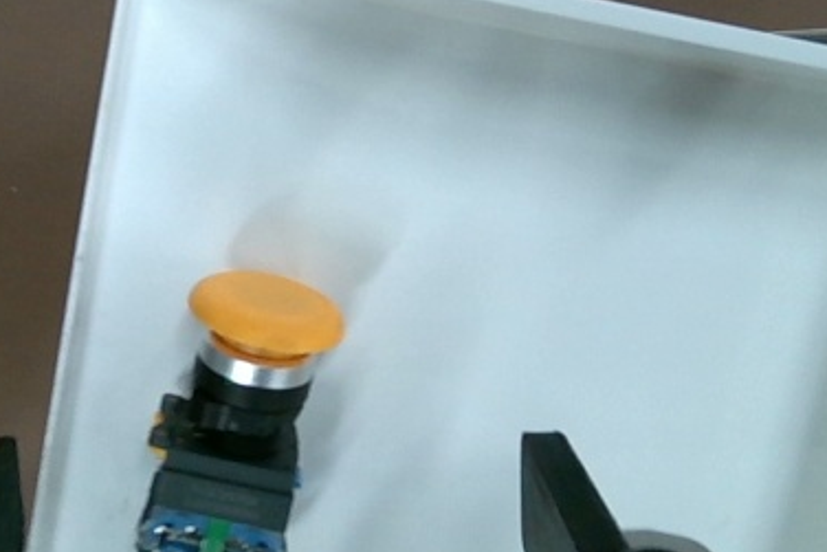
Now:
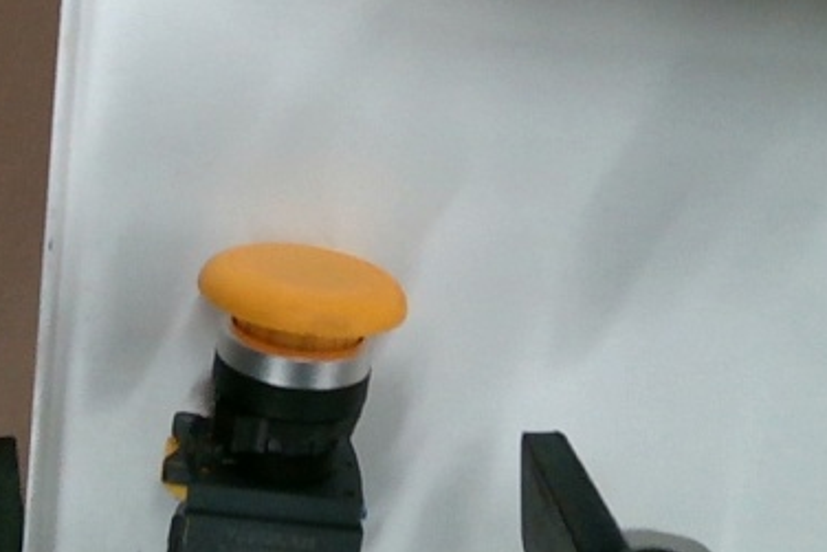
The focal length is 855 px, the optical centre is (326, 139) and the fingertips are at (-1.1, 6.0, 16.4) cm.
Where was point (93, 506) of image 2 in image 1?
[94, 459]
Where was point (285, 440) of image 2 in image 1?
[241, 423]
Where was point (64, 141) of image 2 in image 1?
[97, 180]
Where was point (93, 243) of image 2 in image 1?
[112, 259]
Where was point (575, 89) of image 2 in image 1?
[502, 174]
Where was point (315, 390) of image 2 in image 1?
[267, 388]
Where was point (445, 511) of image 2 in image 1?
[369, 487]
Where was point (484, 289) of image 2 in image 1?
[417, 323]
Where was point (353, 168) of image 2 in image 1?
[320, 220]
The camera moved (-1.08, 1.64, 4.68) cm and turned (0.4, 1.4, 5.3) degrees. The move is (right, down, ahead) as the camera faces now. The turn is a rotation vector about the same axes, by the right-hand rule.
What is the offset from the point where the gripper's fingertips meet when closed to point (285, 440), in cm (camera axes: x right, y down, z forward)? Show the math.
In image 1: (241, 423)
Lens distortion: small
Without the rotation = (241, 423) rotated by (-0.4, -1.4, -5.3) degrees = (247, 438)
Shift in x = 247 - 285 = -38 px
Pixels from centre = 247 - 326 = -79 px
Depth = (focal length · move right - pixels from centre · move ahead) / shift = (855 · (-1.08) - (-79) · 4.68) / (-38) = (-923.4 - (-369.72)) / (-38) = -553.68 / (-38) = 14.6 cm
Right of the camera = (x - centre x) · depth / focal length = (285 - 326) · 14.6 / 855 = -0.7 cm
Down from the camera = (y - centre y) · depth / focal length = (440 - 139) · 14.6 / 855 = 5.1 cm
From the fingertips = (right, down, depth) - fingertips = (-0.7, 5.1, 14.6) - (-1.1, 6.0, 16.4) = (0.4, -0.9, -1.8) cm
Between the fingers? maybe
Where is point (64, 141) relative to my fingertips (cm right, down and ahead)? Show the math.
In image 1: (97, 180)
Lens distortion: small
Without the rotation = (97, 180) rotated by (-0.4, -1.4, -5.3) degrees = (79, 208)
Shift in y = 208 - 141 = 67 px
Pixels from centre = 208 - 139 = 69 px
Depth = (focal length · move down - pixels from centre · move ahead) / shift = (855 · 1.64 - 69 · 4.68) / 67 = (1402.2 - 322.92) / 67 = 1079.28 / 67 = 16.1 cm
Right of the camera = (x - centre x) · depth / focal length = (64 - 326) · 16.1 / 855 = -4.9 cm
Down from the camera = (y - centre y) · depth / focal length = (141 - 139) · 16.1 / 855 = 0.0 cm
From the fingertips = (right, down, depth) - fingertips = (-4.9, 0.0, 16.1) - (-1.1, 6.0, 16.4) = (-3.8, -6.0, -0.3) cm
Between the fingers? no
